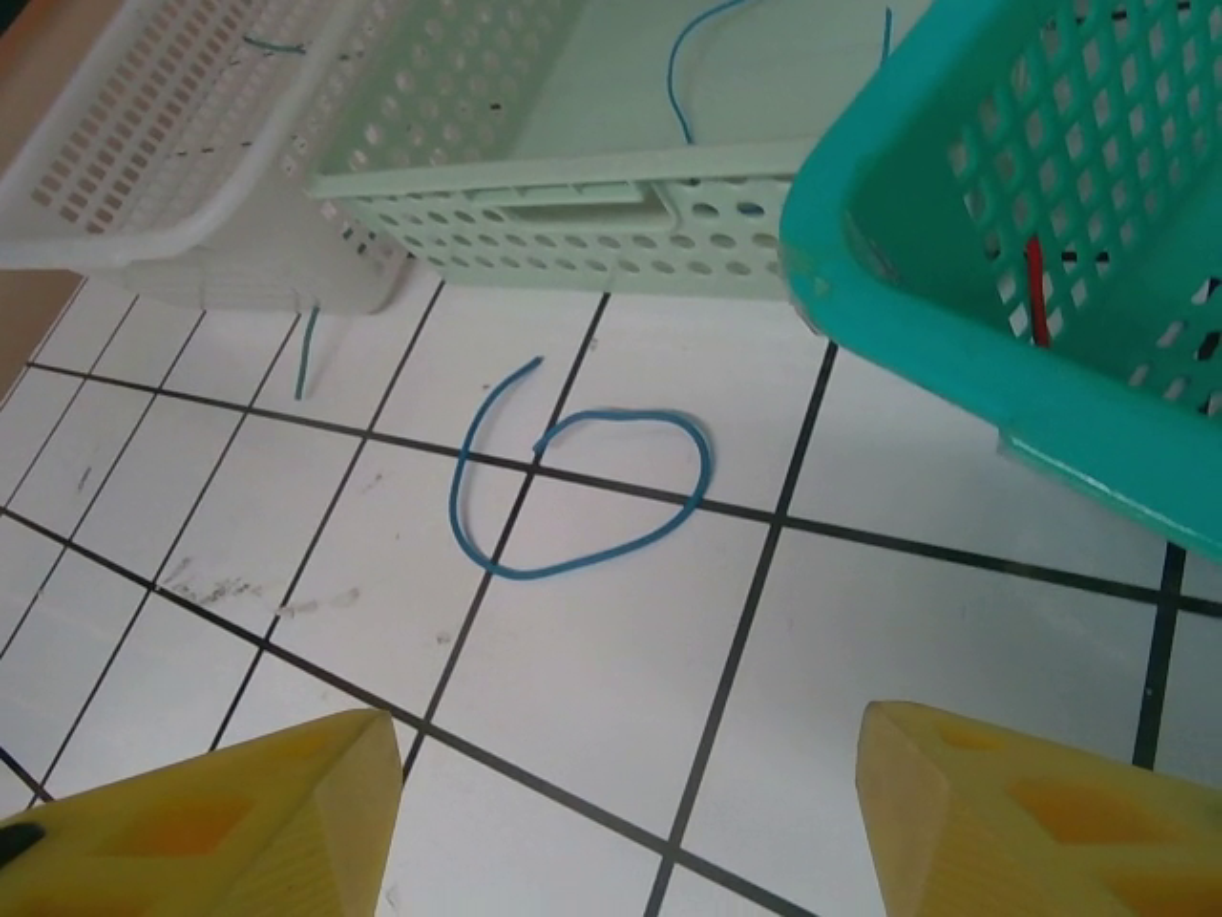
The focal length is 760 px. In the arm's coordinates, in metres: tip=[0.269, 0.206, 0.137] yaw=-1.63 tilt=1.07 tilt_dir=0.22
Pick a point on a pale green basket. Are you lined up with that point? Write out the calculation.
Pale green basket: at (510, 142)
Spot straight below the gripper: (850, 832)
Gap right in the image: about -0.109 m
Gap up in the image: about 0.316 m
Image right, in the arm's axes = (cos(yaw), sin(yaw)) = (cos(-1.63), sin(-1.63)) = (-0.059, -0.998)
Image up, in the arm's axes = (-sin(yaw), cos(yaw)) = (0.998, -0.059)
Move = gap right * image right + gap up * image up = -0.109 * (-0.059, -0.998) + 0.316 * (0.998, -0.059) = (0.322, 0.090) m
Target = tip + move = (0.269, 0.206) + (0.322, 0.090) = (0.591, 0.296) m
Length of the move = sqrt(0.322^2 + 0.090^2) = 0.334 m
Lined up (within 0.02 m)? 0.334 >= 0.02, so no
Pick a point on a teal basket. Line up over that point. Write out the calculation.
Teal basket: at (1054, 123)
Spot straight below the gripper: (850, 832)
Gap right in the image: about 0.084 m
Gap up in the image: about 0.131 m
Image right, in the arm's axes = (cos(yaw), sin(yaw)) = (cos(-1.63), sin(-1.63)) = (-0.059, -0.998)
Image up, in the arm's axes = (-sin(yaw), cos(yaw)) = (0.998, -0.059)
Move = gap right * image right + gap up * image up = 0.084 * (-0.059, -0.998) + 0.131 * (0.998, -0.059) = (0.126, -0.092) m
Target = tip + move = (0.269, 0.206) + (0.126, -0.092) = (0.395, 0.114) m
Length of the move = sqrt(0.126^2 + (-0.092)^2) = 0.156 m
Already lined up (within 0.02 m)? 0.156 >= 0.02, so no
